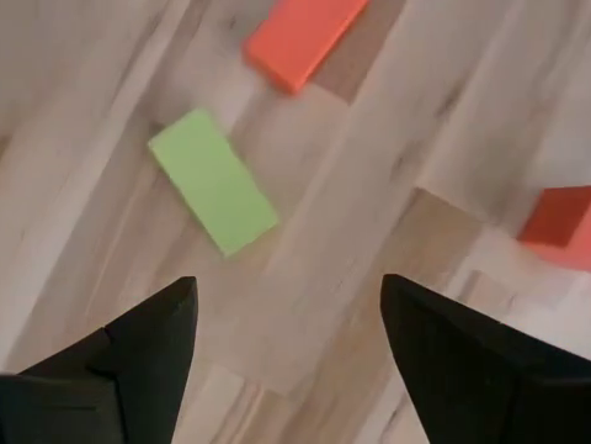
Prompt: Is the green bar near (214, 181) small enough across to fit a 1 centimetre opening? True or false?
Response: false

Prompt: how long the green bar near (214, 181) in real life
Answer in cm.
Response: 6.1 centimetres

